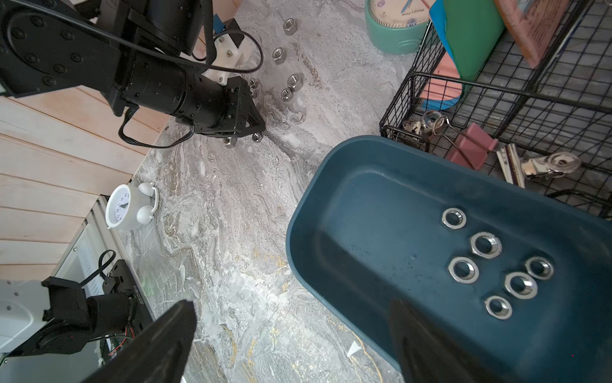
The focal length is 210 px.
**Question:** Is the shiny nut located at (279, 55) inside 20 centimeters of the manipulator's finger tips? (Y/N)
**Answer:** N

